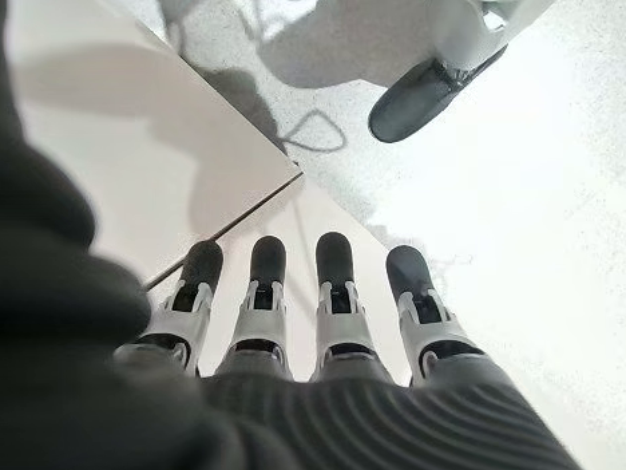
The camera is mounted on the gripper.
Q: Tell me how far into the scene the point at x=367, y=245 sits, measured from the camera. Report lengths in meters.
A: 0.462
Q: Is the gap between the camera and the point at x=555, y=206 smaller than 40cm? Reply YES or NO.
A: NO
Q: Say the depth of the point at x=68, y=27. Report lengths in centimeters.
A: 32.5
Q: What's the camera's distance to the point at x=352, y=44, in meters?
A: 0.534
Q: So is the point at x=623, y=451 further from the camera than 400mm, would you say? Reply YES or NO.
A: YES
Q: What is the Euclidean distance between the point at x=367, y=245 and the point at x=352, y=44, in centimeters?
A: 26.5
